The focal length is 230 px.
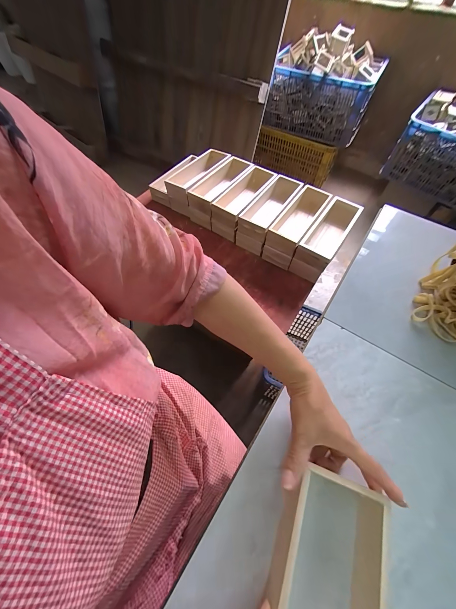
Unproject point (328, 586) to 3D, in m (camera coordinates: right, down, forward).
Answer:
(0.118, 0.330, 0.275)

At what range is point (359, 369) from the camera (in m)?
0.40

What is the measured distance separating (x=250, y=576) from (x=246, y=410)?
2.536 ft

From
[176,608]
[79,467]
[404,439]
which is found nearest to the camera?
[79,467]

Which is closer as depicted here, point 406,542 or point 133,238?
point 133,238

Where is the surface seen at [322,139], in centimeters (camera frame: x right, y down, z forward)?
(60.3, -105.2, 150.1)

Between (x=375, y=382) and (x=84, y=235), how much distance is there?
44.9 cm

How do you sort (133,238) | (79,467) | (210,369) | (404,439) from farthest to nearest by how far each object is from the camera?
(210,369)
(404,439)
(133,238)
(79,467)

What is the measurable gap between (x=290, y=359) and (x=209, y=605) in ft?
0.95

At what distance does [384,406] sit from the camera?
14.67 inches

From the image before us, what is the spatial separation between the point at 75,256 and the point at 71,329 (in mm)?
51

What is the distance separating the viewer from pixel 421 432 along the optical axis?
1.158 ft

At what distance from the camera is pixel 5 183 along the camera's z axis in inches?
4.87

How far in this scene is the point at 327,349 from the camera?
0.42 meters

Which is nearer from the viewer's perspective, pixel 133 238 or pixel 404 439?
pixel 133 238

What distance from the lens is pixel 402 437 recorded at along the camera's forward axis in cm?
34.9

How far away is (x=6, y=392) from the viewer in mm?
123

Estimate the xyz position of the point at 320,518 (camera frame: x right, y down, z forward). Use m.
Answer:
(0.120, 0.277, 0.304)

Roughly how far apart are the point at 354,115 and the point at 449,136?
489 mm

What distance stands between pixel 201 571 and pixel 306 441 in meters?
0.20

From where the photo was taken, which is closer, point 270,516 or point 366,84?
point 270,516

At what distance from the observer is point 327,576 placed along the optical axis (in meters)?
0.28

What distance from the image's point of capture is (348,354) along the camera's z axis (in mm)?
412
